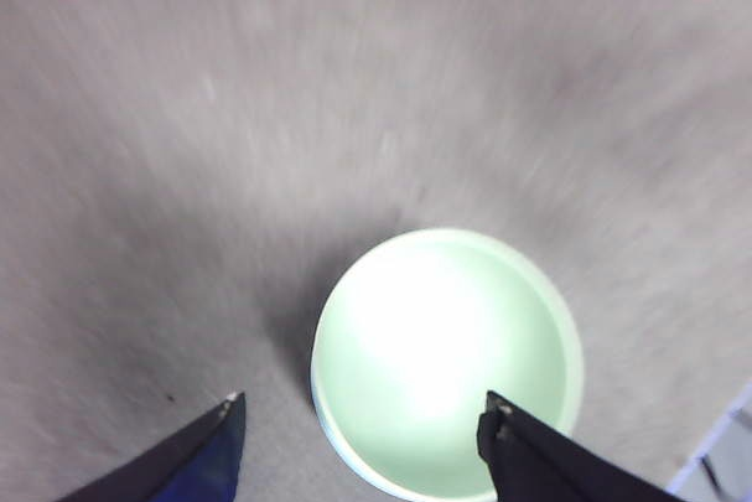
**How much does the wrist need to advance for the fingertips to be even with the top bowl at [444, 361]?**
210 millimetres ahead.

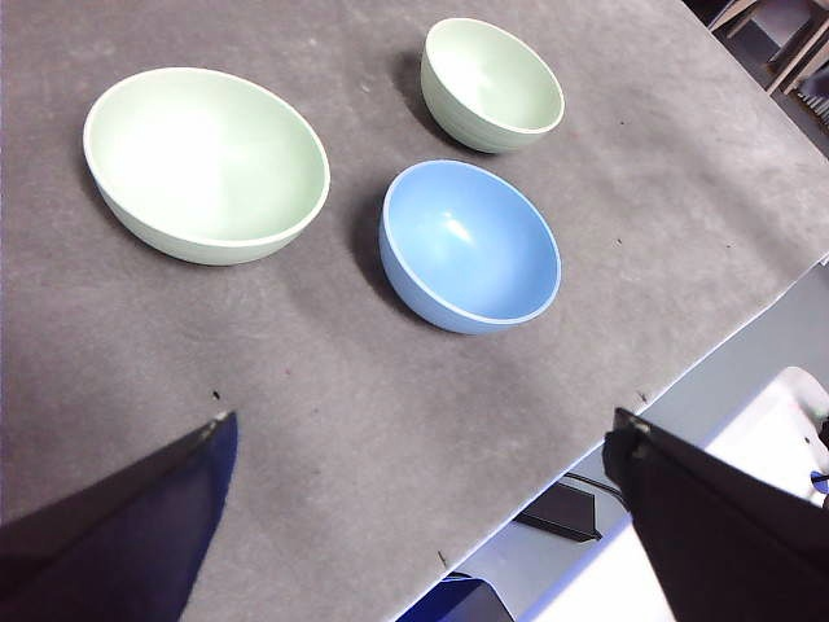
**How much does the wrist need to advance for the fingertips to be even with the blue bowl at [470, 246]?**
336 millimetres ahead.

